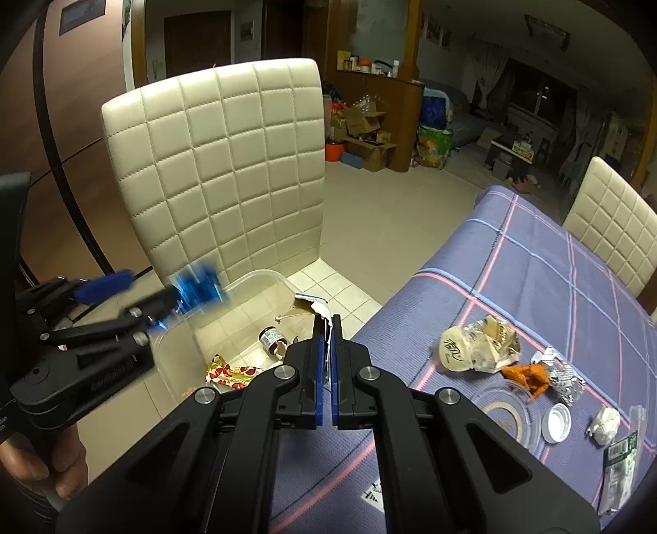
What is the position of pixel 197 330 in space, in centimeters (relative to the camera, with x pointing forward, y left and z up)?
(38.7, 22.6, -11.7)

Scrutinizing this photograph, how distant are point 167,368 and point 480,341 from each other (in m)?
0.410

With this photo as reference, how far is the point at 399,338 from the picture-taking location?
0.204 metres

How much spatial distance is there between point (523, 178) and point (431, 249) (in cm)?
225.7

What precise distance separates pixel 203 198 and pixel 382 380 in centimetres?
39.9

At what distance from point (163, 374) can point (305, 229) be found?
16.55 inches

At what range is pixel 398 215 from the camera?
1687 mm

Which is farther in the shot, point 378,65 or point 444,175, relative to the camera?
point 444,175

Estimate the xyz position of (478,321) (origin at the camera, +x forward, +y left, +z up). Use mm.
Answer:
(203, -141, -55)

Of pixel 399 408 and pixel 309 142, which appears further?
pixel 309 142

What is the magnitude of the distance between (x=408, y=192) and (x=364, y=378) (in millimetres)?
2058

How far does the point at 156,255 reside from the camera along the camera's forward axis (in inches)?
13.61

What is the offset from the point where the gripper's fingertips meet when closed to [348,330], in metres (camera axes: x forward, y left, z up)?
(0.420, -0.045, -0.114)

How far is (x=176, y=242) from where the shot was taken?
367 mm

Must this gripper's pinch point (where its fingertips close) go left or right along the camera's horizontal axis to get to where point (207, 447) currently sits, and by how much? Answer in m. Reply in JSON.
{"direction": "left", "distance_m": 0.033}

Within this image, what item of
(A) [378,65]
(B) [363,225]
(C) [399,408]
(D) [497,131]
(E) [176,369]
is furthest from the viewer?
(D) [497,131]

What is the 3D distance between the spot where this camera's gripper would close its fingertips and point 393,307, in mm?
125

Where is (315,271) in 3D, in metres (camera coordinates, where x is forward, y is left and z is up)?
(0.669, 0.034, -0.021)

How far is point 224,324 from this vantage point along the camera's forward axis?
43.5 cm

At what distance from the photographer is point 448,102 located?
202.6 centimetres

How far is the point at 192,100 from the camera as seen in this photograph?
10.94 inches

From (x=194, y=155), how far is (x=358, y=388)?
38.8 centimetres

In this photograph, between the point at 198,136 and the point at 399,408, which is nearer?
the point at 399,408

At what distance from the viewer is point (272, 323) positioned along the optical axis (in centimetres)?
52.8

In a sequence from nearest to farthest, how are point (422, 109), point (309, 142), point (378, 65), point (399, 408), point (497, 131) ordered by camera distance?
point (399, 408), point (309, 142), point (378, 65), point (422, 109), point (497, 131)

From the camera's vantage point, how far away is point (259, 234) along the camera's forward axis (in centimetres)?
49.9

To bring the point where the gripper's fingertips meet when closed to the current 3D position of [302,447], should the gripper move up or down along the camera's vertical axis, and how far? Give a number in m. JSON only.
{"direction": "down", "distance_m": 0.089}
